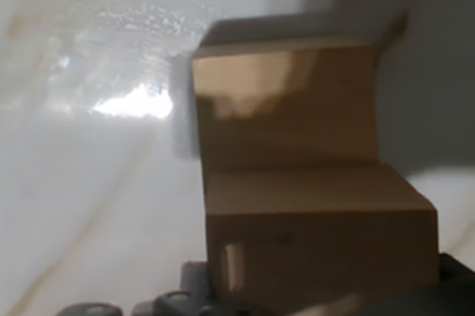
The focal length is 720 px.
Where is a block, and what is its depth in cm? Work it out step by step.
Location: (320, 233)
Edge pixels: (209, 255), (436, 242)
Span in the image = √((436 − 209)² + (255 − 242)²) = 227 px
True span ≈ 5.3 cm
Depth = focal length × true span ÷ span in the image = 720 × 5.3 ÷ 227 = 16.8 cm
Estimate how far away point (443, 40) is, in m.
0.295
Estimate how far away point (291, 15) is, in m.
0.295
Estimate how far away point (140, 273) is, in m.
0.317
